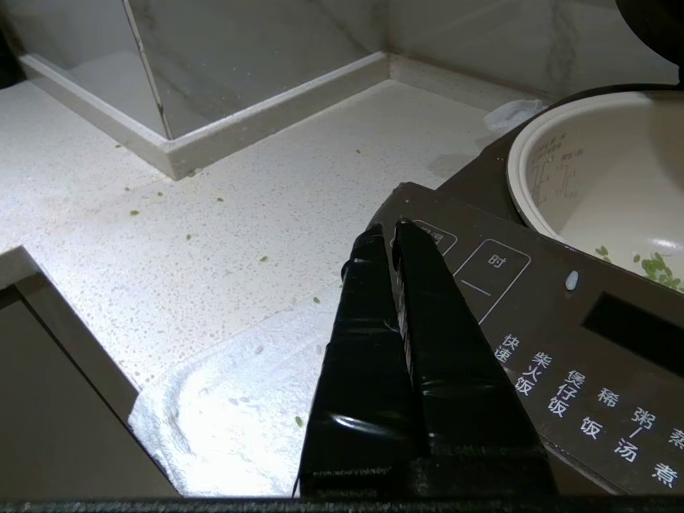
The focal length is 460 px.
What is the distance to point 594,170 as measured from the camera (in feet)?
1.087

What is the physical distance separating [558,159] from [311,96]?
0.442 metres

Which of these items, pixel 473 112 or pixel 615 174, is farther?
pixel 473 112

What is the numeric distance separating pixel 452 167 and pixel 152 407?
0.417 meters

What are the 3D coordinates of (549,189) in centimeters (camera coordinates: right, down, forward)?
(14.3, -4.6, 30.9)

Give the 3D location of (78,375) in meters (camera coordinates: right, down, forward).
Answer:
(-0.363, 0.164, 0.642)

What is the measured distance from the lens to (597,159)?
0.327 meters

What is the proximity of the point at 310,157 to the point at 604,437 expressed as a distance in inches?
20.53

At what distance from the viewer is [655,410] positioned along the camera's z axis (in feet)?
0.393

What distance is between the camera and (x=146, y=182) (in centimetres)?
57.1

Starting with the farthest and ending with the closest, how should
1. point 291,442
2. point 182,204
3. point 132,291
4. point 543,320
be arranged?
1. point 182,204
2. point 132,291
3. point 291,442
4. point 543,320

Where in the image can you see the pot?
(672, 179)

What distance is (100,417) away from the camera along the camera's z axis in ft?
2.295

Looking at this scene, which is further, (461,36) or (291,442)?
(461,36)

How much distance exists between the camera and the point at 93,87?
0.648 m

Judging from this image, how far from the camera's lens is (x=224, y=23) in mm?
539

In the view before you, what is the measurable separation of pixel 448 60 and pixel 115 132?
1.615ft

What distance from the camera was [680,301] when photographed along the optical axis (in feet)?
0.454
